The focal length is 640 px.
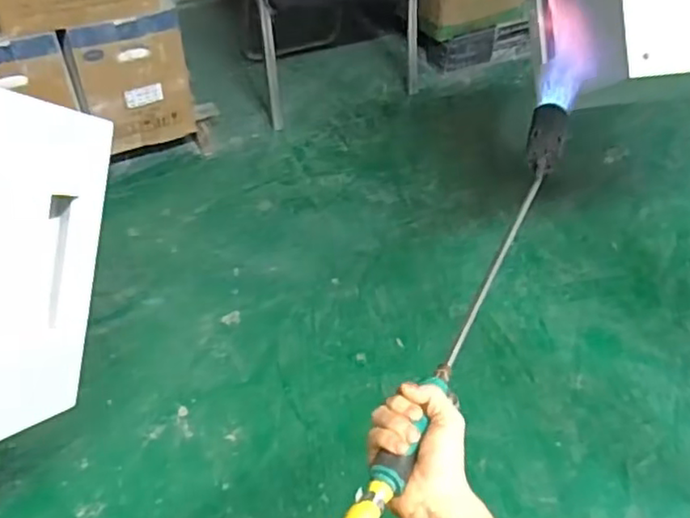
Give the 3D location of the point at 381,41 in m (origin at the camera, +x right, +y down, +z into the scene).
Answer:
(0.128, -0.767, 2.274)

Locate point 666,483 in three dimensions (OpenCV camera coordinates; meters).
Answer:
(0.631, 0.441, 1.265)

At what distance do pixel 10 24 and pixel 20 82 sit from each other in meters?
0.140

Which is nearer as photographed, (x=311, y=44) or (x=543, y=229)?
(x=543, y=229)

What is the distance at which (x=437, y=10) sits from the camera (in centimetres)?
222.7

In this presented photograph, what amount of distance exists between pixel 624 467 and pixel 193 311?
0.997 meters

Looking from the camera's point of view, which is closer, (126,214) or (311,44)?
(126,214)

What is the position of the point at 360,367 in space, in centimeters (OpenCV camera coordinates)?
(3.5, 24.5, 146.2)

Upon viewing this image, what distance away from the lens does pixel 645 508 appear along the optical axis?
1.232 m

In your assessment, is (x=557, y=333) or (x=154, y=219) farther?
(x=154, y=219)

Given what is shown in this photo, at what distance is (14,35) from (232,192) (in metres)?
0.662

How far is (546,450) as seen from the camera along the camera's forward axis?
4.269 ft

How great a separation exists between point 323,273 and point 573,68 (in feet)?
2.658

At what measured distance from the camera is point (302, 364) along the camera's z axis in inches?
57.89

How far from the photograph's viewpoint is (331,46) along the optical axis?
7.691ft

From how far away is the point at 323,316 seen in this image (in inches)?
60.87

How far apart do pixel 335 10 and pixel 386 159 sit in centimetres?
66.2

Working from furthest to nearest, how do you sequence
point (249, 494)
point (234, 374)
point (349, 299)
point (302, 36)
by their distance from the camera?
point (302, 36)
point (349, 299)
point (234, 374)
point (249, 494)

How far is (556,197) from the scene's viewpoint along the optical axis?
5.911ft

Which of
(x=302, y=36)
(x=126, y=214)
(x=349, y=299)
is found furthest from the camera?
(x=302, y=36)

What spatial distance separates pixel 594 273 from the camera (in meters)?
1.646

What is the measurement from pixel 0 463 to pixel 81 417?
164mm

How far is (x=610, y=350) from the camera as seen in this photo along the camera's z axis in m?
1.479
